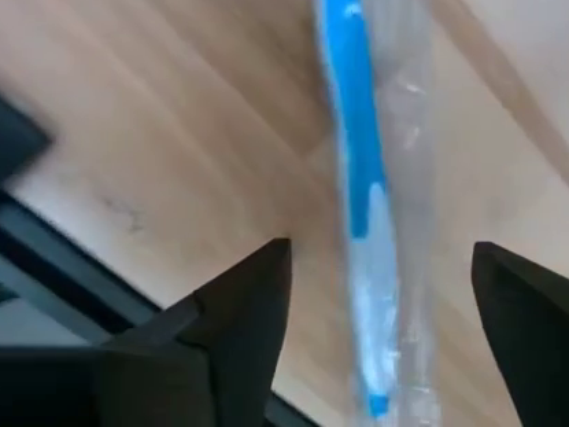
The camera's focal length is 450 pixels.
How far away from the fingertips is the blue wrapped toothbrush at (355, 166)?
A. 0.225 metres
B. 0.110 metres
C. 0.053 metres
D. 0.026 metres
D
